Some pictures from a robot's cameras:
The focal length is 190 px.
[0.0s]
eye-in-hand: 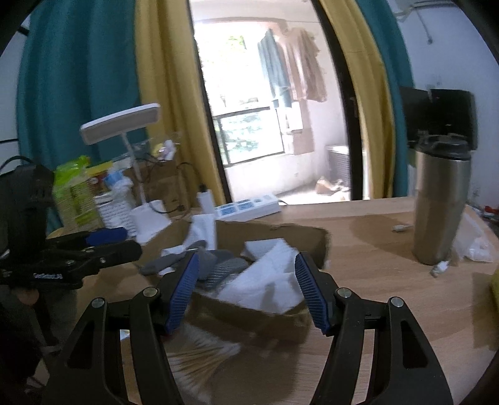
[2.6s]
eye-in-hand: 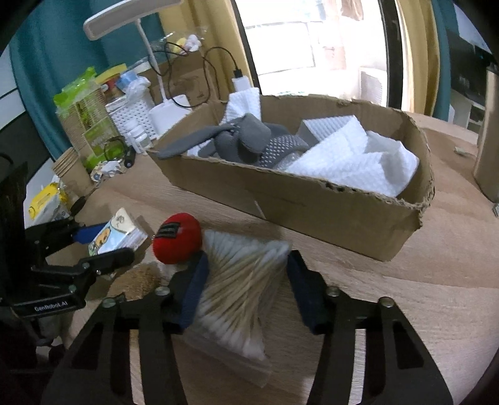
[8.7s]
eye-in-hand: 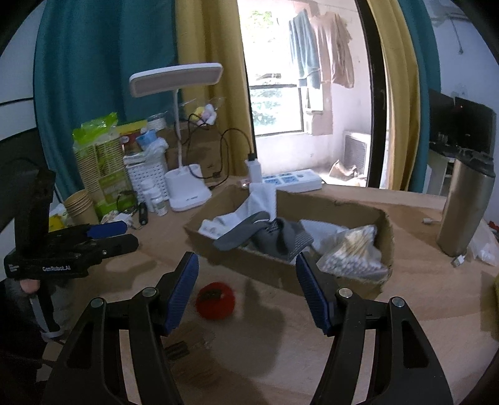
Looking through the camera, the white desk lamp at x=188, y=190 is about 0.46 m away.
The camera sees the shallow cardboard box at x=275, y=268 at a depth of 0.19 m.
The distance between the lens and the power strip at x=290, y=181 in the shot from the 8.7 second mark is 0.44 m.
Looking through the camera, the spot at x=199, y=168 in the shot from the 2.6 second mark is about 0.15 m away.
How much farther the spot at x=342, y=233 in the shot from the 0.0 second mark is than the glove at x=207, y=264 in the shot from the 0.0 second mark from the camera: 0.10 m.
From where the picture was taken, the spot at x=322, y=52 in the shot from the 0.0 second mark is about 1.14 m away.
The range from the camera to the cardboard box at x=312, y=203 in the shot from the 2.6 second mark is 0.11 m.
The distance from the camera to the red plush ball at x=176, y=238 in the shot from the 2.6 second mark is 0.15 m.
